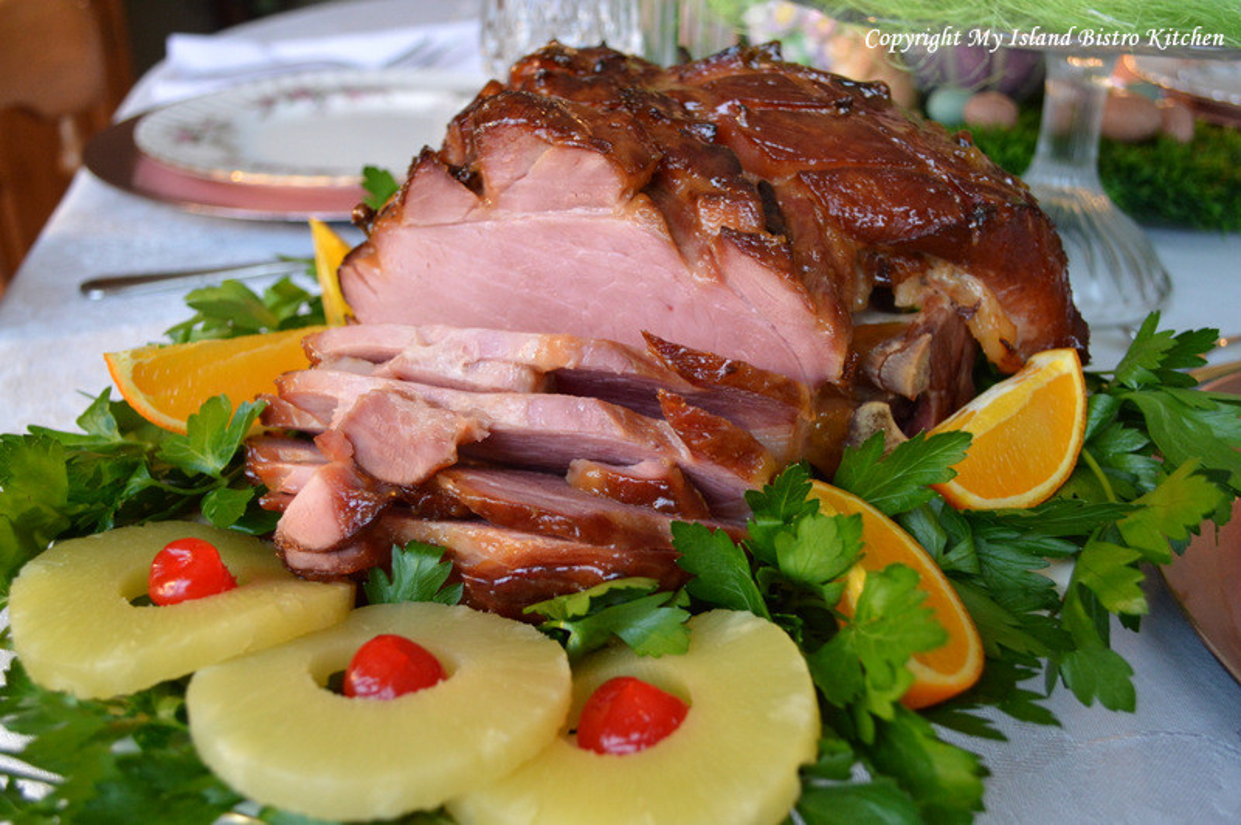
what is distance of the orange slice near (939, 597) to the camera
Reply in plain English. The orange slice near (939, 597) lies at roughly 16.9 inches from the camera.
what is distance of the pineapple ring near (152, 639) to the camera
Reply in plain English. The pineapple ring near (152, 639) lies at roughly 15.8 inches from the camera.
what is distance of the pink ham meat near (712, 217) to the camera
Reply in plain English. The pink ham meat near (712, 217) lies at roughly 18.7 inches from the camera.
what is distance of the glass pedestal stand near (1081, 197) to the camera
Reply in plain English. The glass pedestal stand near (1081, 197) lies at roughly 27.7 inches from the camera.
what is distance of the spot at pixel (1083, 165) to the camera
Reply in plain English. The spot at pixel (1083, 165) lies at roughly 27.8 inches from the camera.
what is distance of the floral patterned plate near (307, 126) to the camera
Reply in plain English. The floral patterned plate near (307, 126) lies at roughly 32.2 inches from the camera.
